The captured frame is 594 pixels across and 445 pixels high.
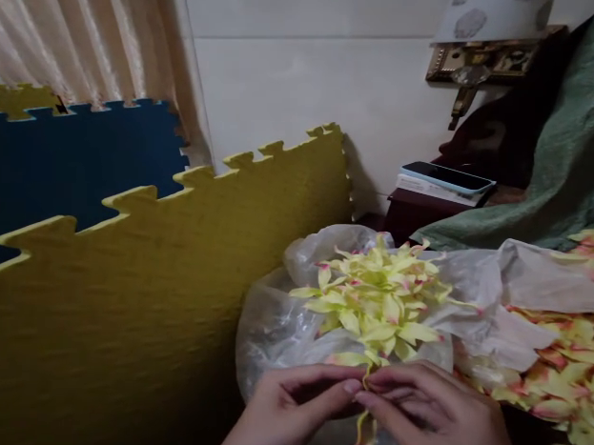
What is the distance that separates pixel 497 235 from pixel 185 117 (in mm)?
925

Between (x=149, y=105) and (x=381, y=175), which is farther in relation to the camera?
(x=149, y=105)

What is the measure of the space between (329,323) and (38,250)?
331mm

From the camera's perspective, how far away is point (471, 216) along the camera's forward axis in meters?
0.480

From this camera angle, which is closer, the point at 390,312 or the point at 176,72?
the point at 390,312

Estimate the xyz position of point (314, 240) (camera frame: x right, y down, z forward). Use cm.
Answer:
(2.8, 3.8, 46.7)

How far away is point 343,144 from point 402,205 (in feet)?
0.837

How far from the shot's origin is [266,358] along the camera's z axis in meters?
0.347

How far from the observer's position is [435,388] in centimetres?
20.1

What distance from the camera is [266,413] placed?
0.224 meters

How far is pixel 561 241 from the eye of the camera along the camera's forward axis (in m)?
0.443

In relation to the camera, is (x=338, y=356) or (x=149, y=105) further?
(x=149, y=105)

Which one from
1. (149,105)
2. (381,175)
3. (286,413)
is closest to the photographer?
(286,413)

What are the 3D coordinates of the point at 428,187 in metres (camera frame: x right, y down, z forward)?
(0.242, -0.085, 0.549)

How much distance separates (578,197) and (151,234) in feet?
1.873

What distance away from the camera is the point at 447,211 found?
538 mm

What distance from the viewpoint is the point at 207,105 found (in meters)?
0.874

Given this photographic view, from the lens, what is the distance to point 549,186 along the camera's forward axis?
405mm

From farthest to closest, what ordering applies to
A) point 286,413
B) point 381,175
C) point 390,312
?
1. point 381,175
2. point 390,312
3. point 286,413

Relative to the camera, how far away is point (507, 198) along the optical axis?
507 millimetres

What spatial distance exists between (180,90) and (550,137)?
891mm

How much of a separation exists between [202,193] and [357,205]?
523 mm

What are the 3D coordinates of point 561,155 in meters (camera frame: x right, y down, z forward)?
(0.338, -0.114, 0.381)
